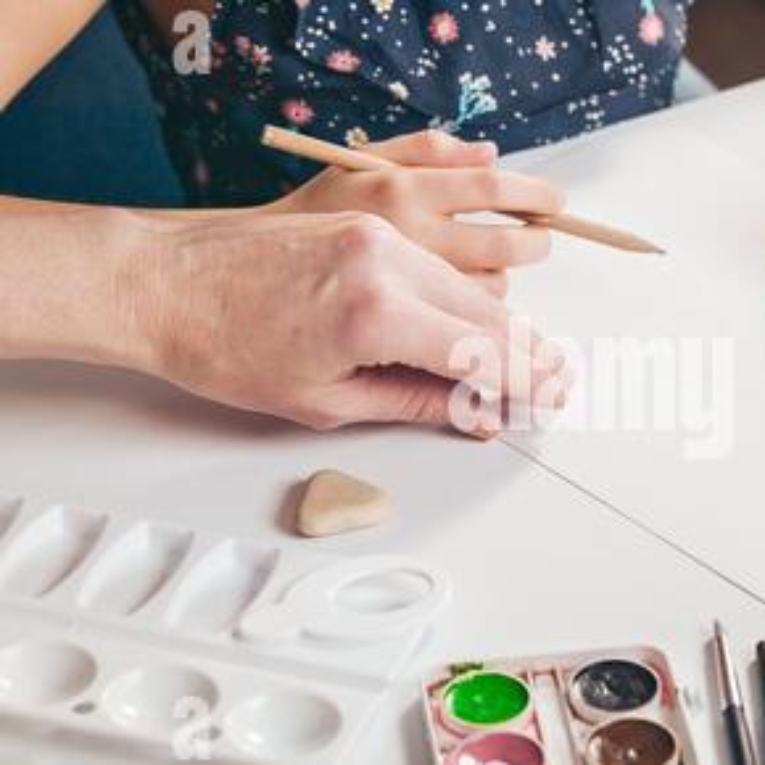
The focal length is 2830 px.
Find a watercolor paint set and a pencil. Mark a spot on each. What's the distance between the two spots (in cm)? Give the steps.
Watercolor paint set: pixel (560, 724), depth ≈ 93.1 cm
Pencil: pixel (378, 164), depth ≈ 109.7 cm
Difference across the image ≈ 21.2 cm
Depth difference = 109.7 - 93.1 = 16.6 cm
Total distance = √(difference across the image² + depth difference²) = √(21.2² + 16.6²) = 26.9 cm
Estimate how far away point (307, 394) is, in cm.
102.8
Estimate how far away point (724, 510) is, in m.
1.021
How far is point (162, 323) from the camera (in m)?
1.033
